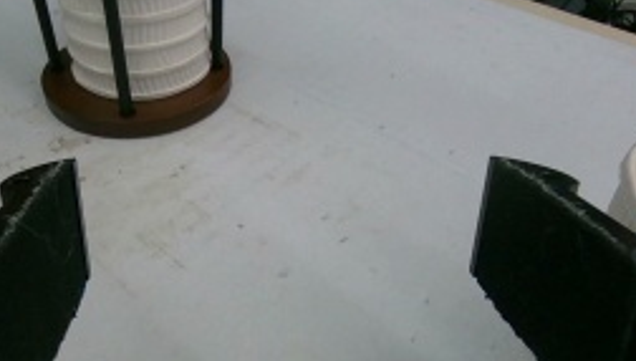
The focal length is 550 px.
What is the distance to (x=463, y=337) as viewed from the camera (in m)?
0.206

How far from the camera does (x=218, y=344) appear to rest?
190 mm

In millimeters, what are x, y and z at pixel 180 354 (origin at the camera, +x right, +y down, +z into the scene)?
(-48, 61, 185)

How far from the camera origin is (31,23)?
1.184ft

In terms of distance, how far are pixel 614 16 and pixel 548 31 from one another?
1720 mm

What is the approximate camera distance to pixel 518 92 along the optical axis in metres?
0.344

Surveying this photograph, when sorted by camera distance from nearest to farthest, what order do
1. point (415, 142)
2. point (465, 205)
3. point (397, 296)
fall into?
point (397, 296)
point (465, 205)
point (415, 142)

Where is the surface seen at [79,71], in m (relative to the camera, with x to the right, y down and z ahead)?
(-0.126, -0.058, 0.281)

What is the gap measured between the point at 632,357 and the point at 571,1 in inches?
69.24

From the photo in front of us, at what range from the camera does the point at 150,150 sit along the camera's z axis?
26.8 cm

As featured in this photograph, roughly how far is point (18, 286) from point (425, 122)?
262 mm

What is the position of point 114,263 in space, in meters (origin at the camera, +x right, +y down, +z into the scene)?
(-0.082, 0.034, 0.211)

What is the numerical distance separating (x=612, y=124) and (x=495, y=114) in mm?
62

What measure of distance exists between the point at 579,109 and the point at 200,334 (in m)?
0.254

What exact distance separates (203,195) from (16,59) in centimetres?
17.5

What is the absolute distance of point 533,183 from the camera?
9.6cm

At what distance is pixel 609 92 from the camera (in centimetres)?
35.3

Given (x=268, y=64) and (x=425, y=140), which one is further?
(x=268, y=64)

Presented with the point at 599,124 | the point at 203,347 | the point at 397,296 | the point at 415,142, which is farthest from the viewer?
the point at 599,124

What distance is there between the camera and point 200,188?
252mm

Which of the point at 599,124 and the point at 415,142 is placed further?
the point at 599,124

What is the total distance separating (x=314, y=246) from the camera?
23.2 centimetres

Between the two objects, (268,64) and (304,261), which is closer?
(304,261)
